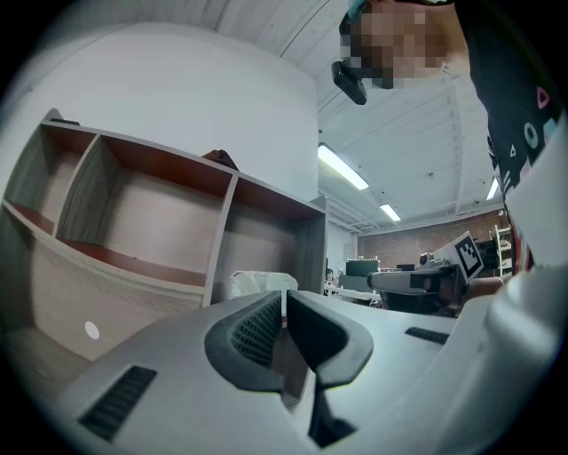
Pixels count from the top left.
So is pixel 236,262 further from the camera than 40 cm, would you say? no
